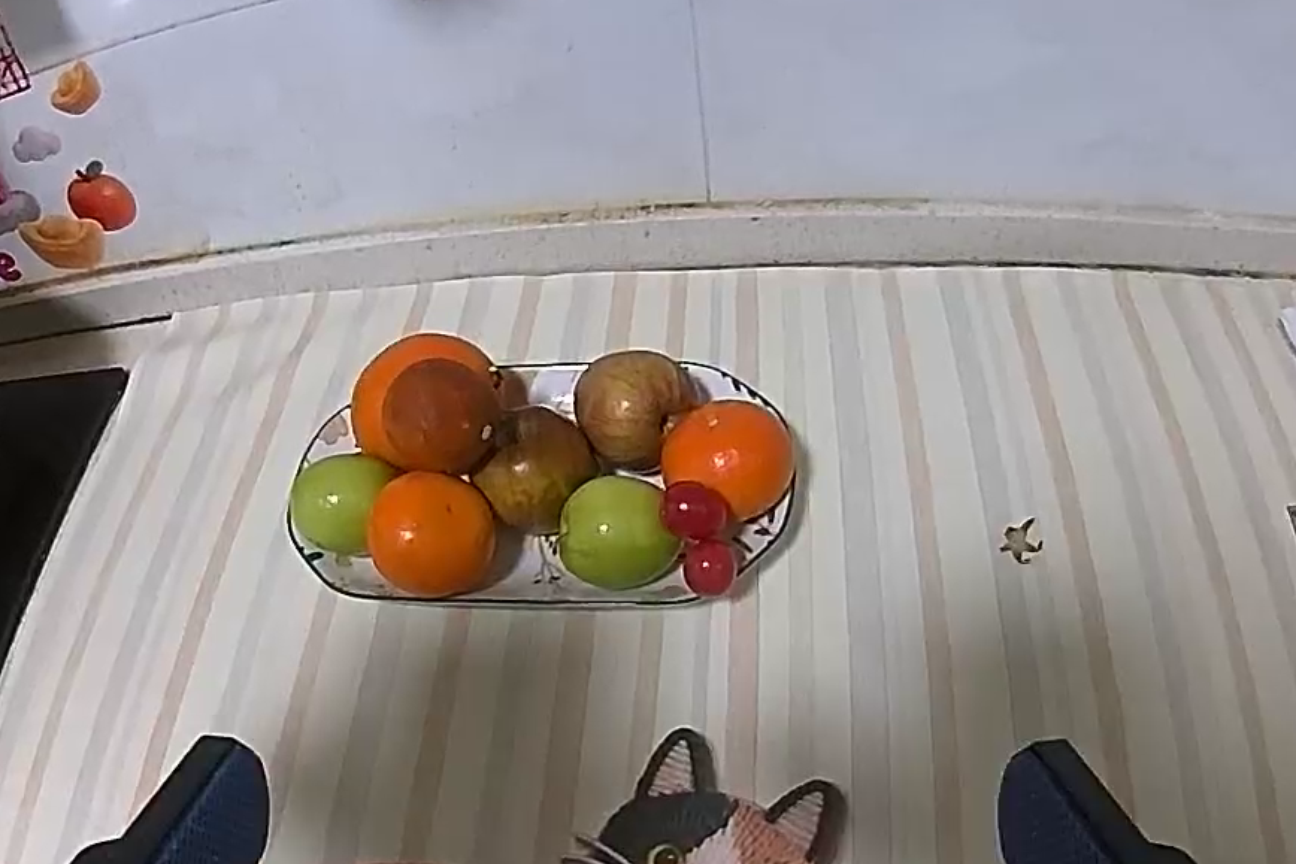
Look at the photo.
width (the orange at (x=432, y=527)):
6.2 cm
